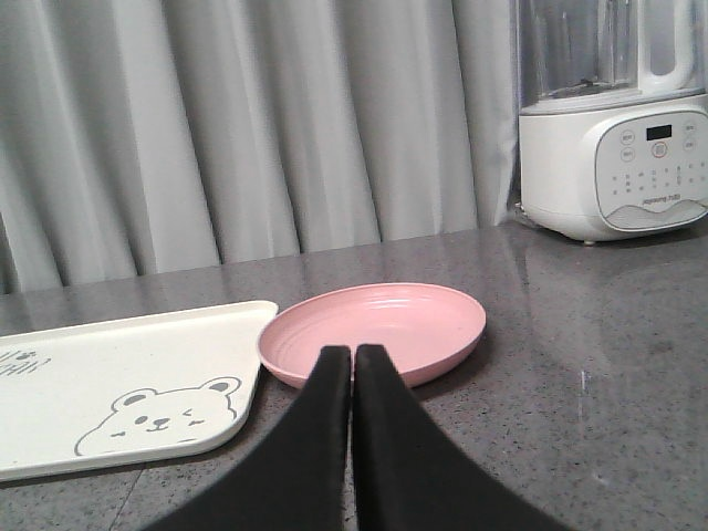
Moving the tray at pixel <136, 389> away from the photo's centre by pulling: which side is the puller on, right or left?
Left.
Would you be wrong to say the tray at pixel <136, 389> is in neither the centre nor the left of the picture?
Yes.
